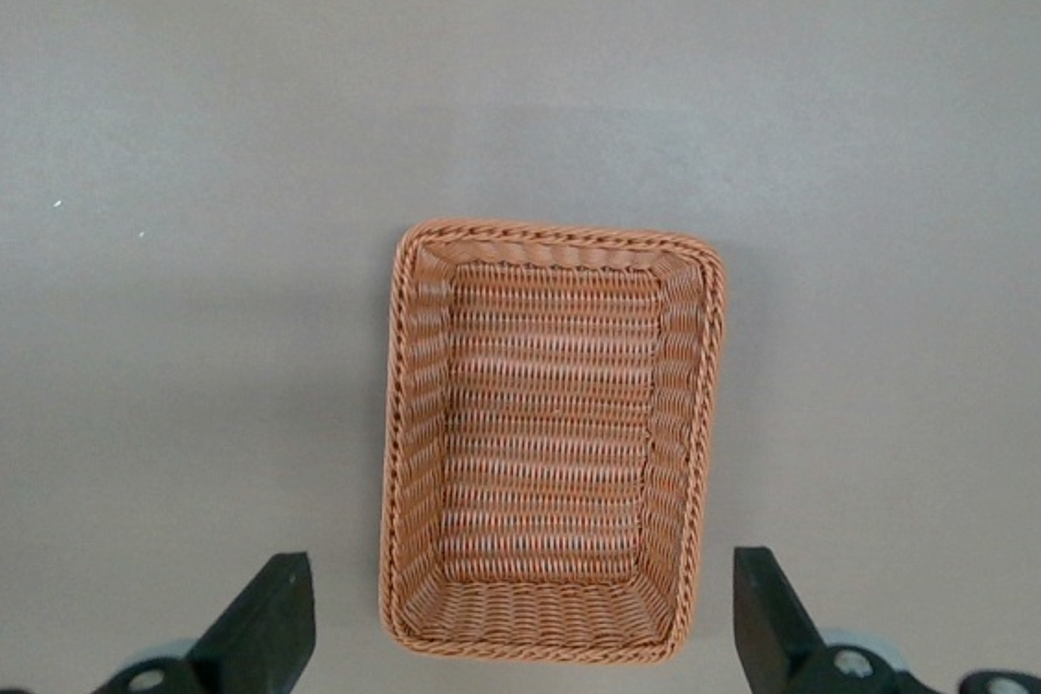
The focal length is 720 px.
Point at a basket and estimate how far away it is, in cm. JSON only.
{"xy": [556, 349], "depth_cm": 58.8}
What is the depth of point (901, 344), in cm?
59.4
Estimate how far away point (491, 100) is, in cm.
56.5
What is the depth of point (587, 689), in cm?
62.8
